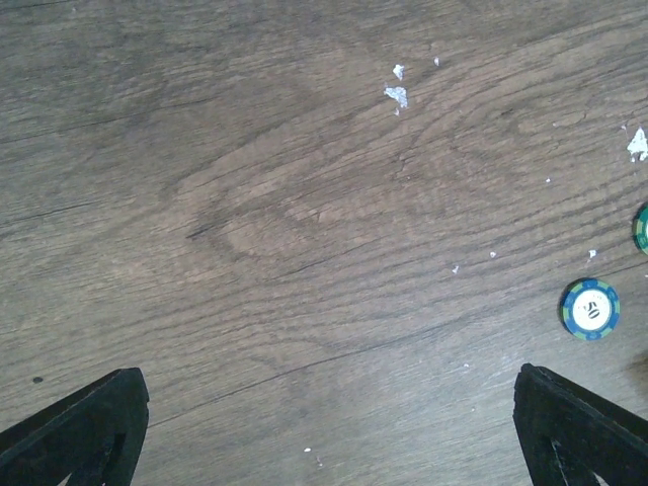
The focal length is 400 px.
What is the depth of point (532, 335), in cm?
25.6
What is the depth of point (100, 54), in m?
0.225
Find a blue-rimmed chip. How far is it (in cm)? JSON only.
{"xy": [590, 306], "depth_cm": 25.6}
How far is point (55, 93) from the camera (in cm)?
22.4
